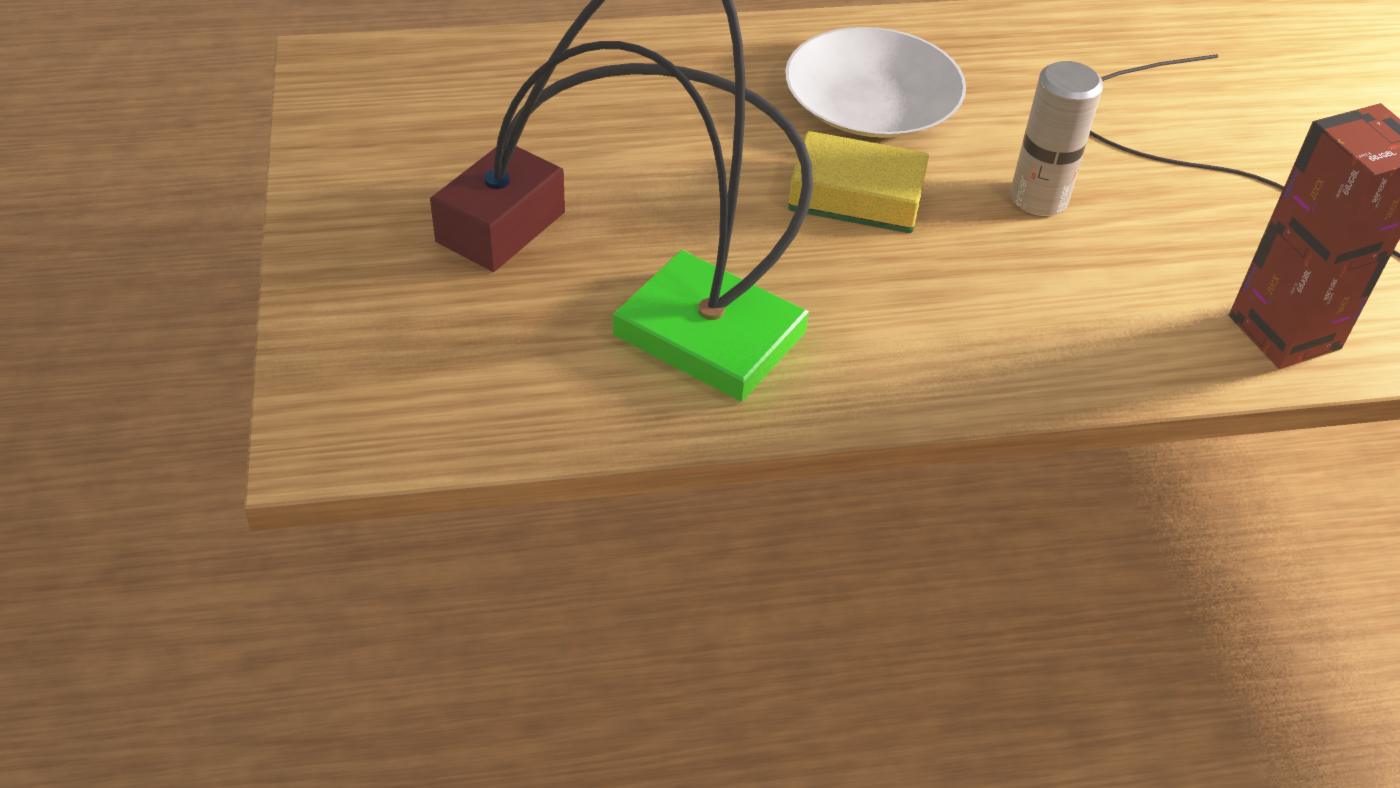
Give the depth of the can at (1055, 137) relative to the camera. Report lengths in centimeters. Reply in plain English. It's 123 cm away.
between the box at (1325, 238) and the bowl at (875, 81) which is further from camera
Reply in plain English. The bowl, by depth.
How far do you reckon the sponge at (862, 182) is from pixel (879, 156)? Report lengths in centimeters. Reply in plain English. ~4 cm
Please report the distance between the lens and pixel (879, 156). Report lengths in centimeters. Reply in plain English. It's about 129 cm away.
Pixel (1377, 122) vs the sponge at (862, 182): is the first one nearer the camera? Yep.
Quick one: pixel (1039, 607) or pixel (539, 169), which is farther out from the camera? Reply in plain English. It's pixel (1039, 607).
What's the camera's distance to pixel (635, 309)? Report lengths in centimeters. Reply in plain English. About 116 cm.
Looking at this photo, what's the depth of pixel (758, 337)? Report lengths in centimeters. Reply in plain English. Pixel (758, 337) sits about 114 cm away.
